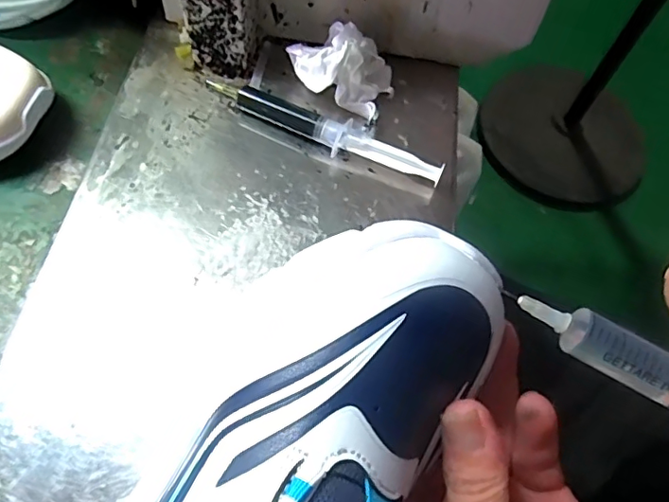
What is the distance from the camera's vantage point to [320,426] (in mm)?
154

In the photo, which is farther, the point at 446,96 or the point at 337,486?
the point at 446,96

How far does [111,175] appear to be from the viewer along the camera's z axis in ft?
1.12

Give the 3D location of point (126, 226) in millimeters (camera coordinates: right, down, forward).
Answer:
(-126, -15, 330)

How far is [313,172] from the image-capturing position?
0.35m

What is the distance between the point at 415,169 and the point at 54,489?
0.855 ft

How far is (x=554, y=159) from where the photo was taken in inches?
46.69

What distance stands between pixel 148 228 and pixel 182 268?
3.5 cm

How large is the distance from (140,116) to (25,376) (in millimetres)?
173

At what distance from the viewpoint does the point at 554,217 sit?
1177mm

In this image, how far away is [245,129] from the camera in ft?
1.20

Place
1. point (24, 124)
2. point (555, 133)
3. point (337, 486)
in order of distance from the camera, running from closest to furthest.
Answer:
point (337, 486) → point (24, 124) → point (555, 133)

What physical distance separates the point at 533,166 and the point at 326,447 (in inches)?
45.34

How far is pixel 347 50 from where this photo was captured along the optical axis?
0.34m

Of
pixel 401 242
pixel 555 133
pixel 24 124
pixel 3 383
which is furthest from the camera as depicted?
pixel 555 133

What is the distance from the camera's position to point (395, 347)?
165mm

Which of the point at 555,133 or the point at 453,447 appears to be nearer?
the point at 453,447

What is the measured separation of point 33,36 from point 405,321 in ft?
1.29

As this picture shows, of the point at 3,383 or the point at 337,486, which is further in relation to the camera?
the point at 3,383

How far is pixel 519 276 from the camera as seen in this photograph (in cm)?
115.1

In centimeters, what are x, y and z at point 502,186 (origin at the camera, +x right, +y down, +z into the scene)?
(37.7, -14.5, 118.7)

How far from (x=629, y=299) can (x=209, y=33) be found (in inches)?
41.59

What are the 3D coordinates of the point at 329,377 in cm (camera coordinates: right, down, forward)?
(-0.1, 3.7, 15.9)
